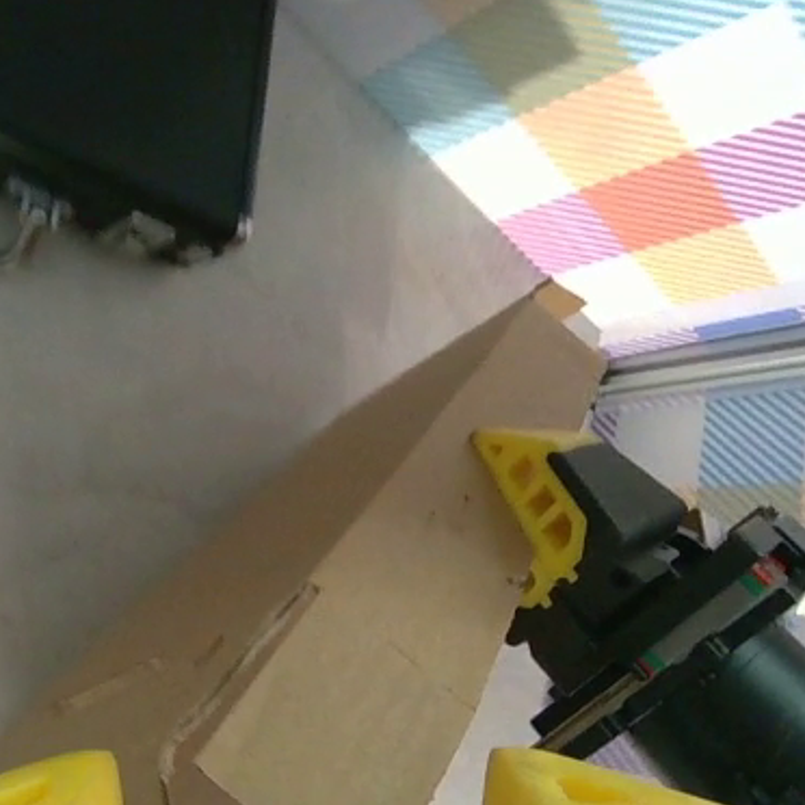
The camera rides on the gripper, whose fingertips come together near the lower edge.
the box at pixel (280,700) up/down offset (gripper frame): Down: 5.4 cm
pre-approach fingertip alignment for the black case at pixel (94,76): Left: 9.1 cm and up: 6.7 cm
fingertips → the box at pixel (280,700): 9.5 cm
